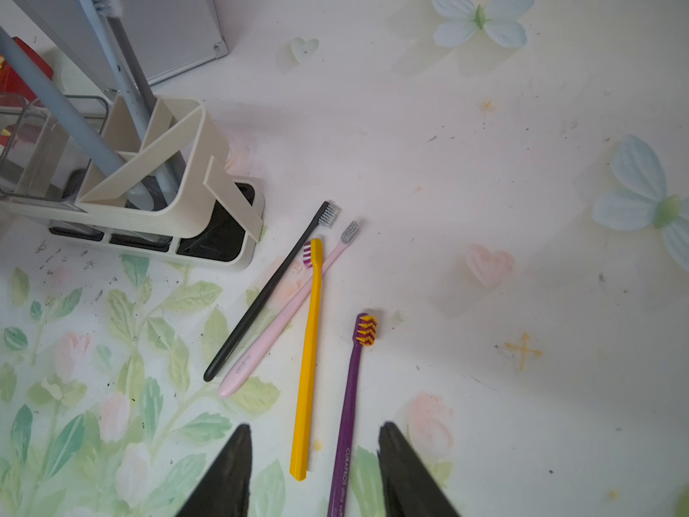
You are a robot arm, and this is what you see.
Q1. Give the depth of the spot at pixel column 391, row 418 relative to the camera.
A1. I'd say 228 millimetres.

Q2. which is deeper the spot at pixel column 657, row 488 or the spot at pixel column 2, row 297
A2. I'd go with the spot at pixel column 2, row 297.

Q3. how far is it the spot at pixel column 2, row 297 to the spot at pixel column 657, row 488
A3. approx 594 millimetres

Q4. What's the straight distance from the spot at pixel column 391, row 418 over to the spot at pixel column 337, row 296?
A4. They're about 99 millimetres apart.

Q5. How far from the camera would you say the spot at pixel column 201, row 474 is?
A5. It's 222 millimetres away.

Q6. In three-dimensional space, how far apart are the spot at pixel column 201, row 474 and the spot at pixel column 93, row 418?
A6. Close to 117 millimetres.

